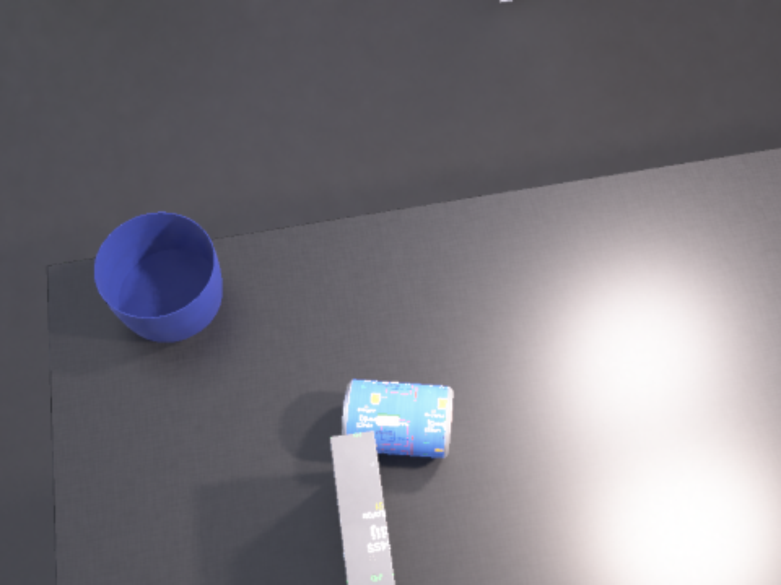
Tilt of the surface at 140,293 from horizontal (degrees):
0
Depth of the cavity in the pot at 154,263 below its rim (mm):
74
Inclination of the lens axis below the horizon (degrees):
64
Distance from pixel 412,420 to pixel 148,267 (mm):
376
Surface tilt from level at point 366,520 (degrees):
0
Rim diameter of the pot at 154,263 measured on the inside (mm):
127
